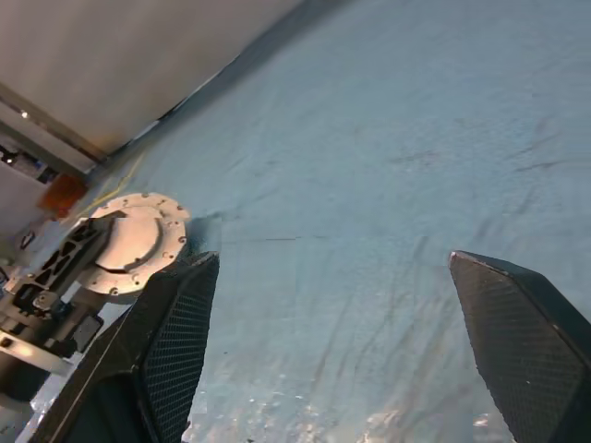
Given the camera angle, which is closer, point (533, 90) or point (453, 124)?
point (533, 90)

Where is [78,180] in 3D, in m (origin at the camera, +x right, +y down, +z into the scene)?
(-0.555, -0.116, 0.946)

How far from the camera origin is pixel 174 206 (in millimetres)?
321

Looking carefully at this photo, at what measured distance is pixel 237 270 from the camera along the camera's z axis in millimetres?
261

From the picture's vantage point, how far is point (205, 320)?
0.308 ft

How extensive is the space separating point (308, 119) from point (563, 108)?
0.653ft

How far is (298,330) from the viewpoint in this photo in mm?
195

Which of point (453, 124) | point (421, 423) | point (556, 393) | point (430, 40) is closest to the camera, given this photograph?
point (556, 393)

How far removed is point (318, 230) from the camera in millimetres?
230

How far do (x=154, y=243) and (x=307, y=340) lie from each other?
153mm

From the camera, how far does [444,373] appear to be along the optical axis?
0.443 feet

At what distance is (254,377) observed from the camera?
198 millimetres

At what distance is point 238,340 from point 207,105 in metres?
0.464

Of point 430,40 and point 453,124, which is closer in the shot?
point 453,124

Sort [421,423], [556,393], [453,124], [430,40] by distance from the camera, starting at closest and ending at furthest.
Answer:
1. [556,393]
2. [421,423]
3. [453,124]
4. [430,40]

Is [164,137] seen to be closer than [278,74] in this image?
No

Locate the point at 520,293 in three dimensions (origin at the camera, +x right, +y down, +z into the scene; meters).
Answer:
(0.046, 0.014, 0.073)

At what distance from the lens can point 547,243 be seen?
0.136 metres

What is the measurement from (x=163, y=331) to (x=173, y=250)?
232mm

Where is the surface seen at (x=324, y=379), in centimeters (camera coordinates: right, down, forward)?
(1.5, 7.1, 16.8)

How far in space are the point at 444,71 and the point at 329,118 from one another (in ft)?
0.315

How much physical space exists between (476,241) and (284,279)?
0.113 m

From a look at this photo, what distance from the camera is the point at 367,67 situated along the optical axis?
12.00 inches
